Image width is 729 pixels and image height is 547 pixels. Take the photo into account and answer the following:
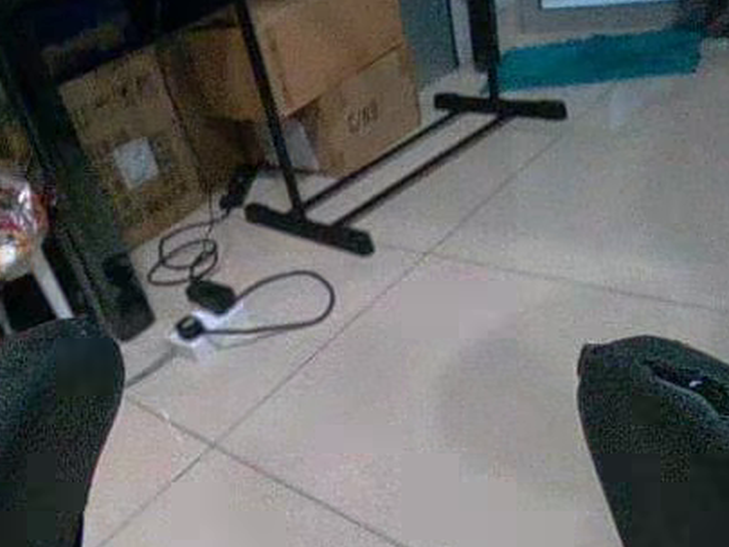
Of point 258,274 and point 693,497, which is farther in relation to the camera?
point 258,274

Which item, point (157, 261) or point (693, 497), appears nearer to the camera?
point (693, 497)

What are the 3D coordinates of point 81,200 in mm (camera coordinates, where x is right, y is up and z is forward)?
(-471, 122, 1193)

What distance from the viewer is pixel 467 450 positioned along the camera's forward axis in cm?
93.5

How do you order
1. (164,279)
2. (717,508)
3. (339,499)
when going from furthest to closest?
(164,279) → (339,499) → (717,508)

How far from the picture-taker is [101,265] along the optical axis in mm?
1240

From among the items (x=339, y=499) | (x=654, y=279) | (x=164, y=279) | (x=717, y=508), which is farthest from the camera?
(x=164, y=279)

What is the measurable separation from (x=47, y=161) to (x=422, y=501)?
77.5cm

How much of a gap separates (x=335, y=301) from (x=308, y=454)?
1.125 feet

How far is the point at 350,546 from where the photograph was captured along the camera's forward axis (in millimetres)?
850

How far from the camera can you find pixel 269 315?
126.1cm

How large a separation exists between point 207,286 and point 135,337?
0.583ft

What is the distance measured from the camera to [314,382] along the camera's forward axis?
1.096m

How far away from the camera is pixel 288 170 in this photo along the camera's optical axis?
1.421 m

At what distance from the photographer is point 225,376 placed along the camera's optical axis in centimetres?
114.4

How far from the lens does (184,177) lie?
1.635m

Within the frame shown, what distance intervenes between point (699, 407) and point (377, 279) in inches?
47.71

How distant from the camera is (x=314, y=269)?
136.3 centimetres

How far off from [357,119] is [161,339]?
67.9cm

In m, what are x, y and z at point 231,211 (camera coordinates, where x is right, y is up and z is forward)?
(-0.297, 0.138, 1.628)

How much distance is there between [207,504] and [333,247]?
609 mm

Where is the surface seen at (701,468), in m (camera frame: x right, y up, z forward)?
(0.034, -0.020, 0.076)

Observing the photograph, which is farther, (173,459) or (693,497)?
(173,459)
